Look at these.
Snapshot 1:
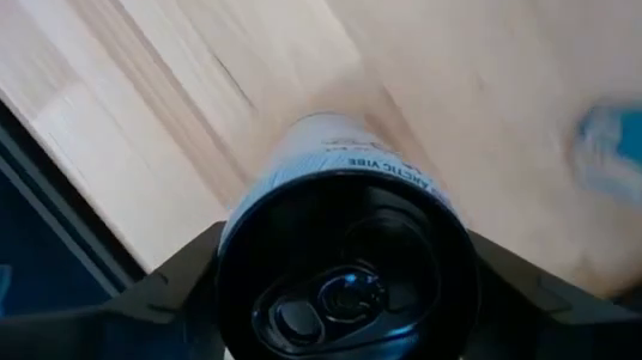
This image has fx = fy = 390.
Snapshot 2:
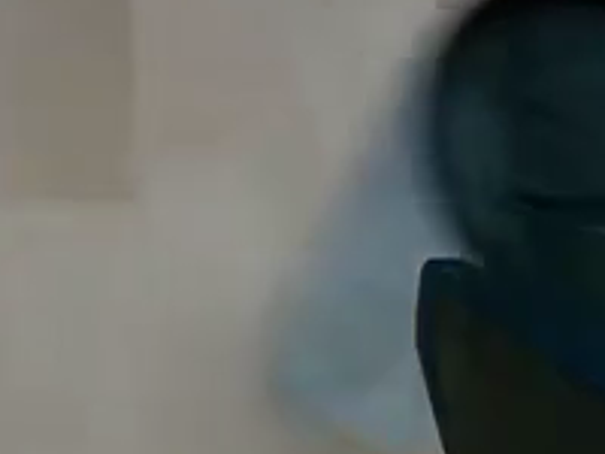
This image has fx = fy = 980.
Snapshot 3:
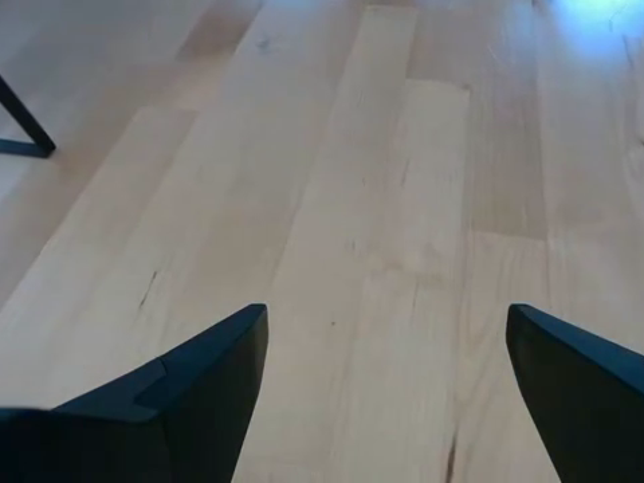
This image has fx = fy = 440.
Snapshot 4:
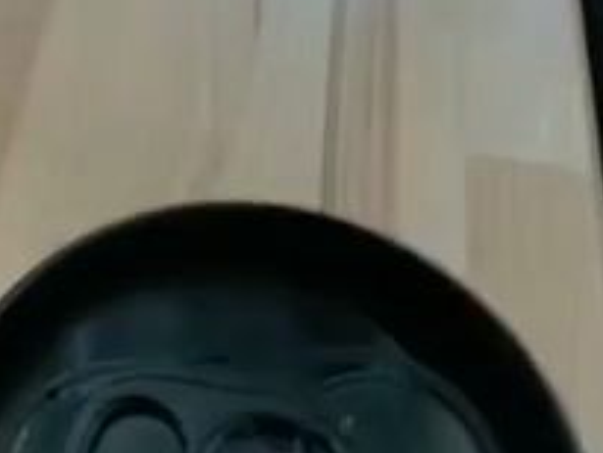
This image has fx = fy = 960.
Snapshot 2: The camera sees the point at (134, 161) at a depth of 11 inches.
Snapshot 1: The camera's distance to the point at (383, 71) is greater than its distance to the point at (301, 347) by 6 inches.
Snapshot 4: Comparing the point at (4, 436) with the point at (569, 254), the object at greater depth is the point at (569, 254).
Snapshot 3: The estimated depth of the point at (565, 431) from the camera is 3 inches.
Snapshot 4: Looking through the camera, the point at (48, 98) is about 12 inches away.
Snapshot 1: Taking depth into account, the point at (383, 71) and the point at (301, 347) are 7 inches apart.
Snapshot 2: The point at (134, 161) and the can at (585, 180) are 7 inches apart.
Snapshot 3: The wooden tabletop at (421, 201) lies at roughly 10 inches from the camera.
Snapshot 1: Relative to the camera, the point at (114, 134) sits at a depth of 9 inches.
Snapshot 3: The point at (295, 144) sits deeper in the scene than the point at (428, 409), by 4 inches.
